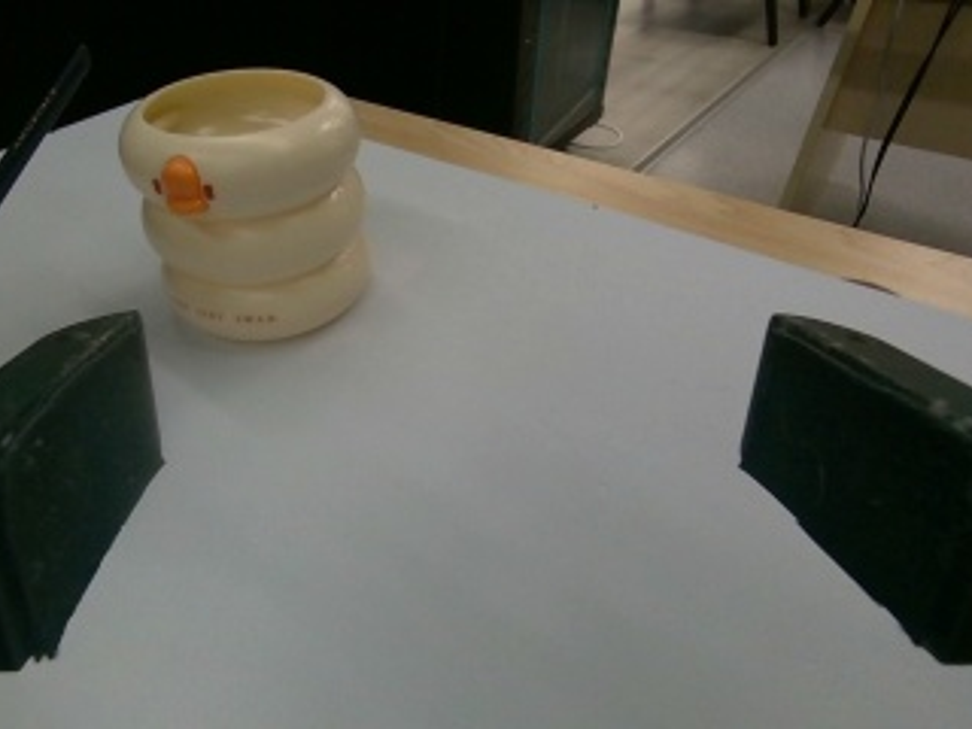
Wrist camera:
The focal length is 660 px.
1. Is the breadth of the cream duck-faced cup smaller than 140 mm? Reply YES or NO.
YES
